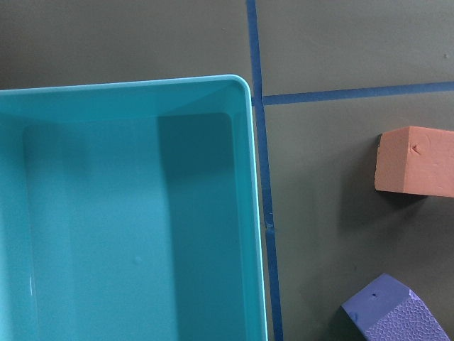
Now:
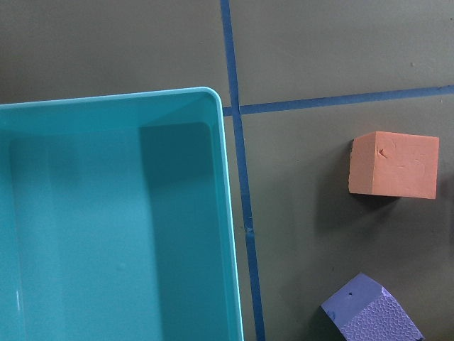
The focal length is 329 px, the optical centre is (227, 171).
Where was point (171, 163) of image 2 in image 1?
[190, 154]
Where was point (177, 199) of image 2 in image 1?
[195, 193]
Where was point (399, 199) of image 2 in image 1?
[427, 197]
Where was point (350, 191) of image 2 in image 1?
[377, 188]
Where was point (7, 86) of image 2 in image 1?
[20, 70]
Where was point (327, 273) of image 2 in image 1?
[349, 273]
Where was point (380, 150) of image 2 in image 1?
[413, 146]
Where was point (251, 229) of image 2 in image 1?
[271, 225]
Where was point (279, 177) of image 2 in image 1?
[302, 172]
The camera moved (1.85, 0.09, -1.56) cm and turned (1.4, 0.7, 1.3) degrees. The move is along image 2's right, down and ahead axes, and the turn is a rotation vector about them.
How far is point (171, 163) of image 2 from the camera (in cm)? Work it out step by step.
Same point in image 1: (190, 154)
Lens distortion: small
With the camera's turn undone = (190, 154) rotated by (-1.4, -0.7, -1.3) degrees = (186, 163)
Shift in x = 186 - 171 = 15 px
Pixels from centre = 186 - 227 = -41 px
Depth = (focal length * move right - pixels from centre * move ahead) / shift = (329 * 1.85 - (-41) * (-1.56)) / 15 = (608.65 - 63.96) / 15 = 544.69 / 15 = 36.3 cm
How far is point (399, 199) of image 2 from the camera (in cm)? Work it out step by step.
Same point in image 1: (427, 197)
Lens distortion: small
With the camera's turn undone = (427, 197) rotated by (-1.4, -0.7, -1.3) degrees = (423, 200)
Shift in x = 423 - 399 = 24 px
Pixels from centre = 423 - 227 = 196 px
Depth = (focal length * move right - pixels from centre * move ahead) / shift = (329 * 1.85 - 196 * (-1.56)) / 24 = (608.65 - (-305.76)) / 24 = 914.41 / 24 = 38.1 cm
